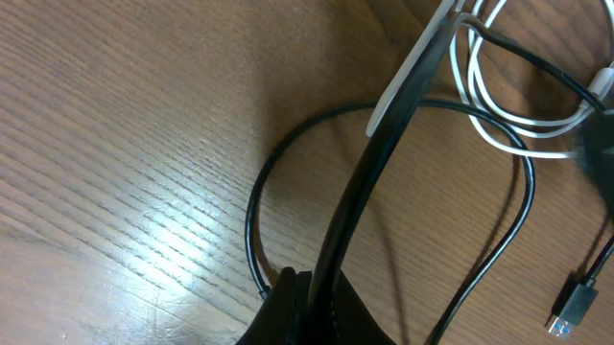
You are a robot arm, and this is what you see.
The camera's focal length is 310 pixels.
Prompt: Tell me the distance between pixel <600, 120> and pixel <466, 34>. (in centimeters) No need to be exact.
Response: 10 cm

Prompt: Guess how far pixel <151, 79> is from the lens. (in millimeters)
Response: 153 mm

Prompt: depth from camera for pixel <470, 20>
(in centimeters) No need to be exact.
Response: 17 cm

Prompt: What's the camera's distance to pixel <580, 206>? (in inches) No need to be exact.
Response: 8 in

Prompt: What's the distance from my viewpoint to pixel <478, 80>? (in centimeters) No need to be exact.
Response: 18 cm

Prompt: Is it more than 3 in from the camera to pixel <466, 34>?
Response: yes

